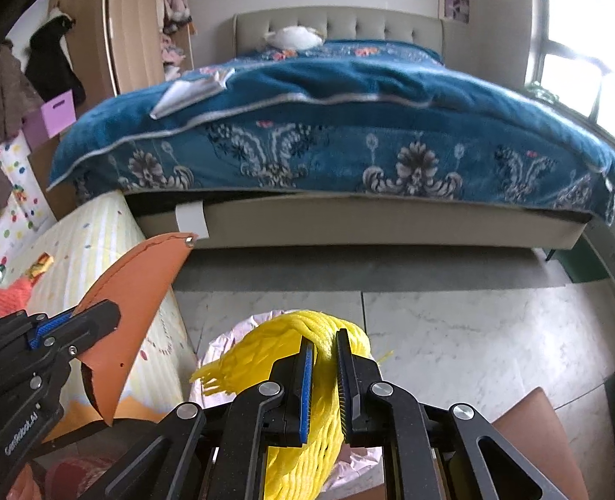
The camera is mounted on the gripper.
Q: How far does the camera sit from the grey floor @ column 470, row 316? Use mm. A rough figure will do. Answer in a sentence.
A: The estimated depth of the grey floor @ column 470, row 316 from the camera is 649 millimeters.
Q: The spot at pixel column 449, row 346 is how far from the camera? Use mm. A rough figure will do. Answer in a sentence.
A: The distance between the lens and the spot at pixel column 449, row 346 is 591 millimeters.
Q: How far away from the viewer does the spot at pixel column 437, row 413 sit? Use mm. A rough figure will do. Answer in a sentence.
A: The camera is separated from the spot at pixel column 437, row 413 by 64 millimeters.
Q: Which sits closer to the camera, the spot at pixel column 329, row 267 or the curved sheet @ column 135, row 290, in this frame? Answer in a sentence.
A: Of the spot at pixel column 329, row 267 and the curved sheet @ column 135, row 290, nearest the camera position is the curved sheet @ column 135, row 290.
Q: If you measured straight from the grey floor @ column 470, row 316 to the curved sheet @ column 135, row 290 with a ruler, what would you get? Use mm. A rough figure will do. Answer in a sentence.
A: The real-world distance between the grey floor @ column 470, row 316 and the curved sheet @ column 135, row 290 is approximately 791 millimeters.
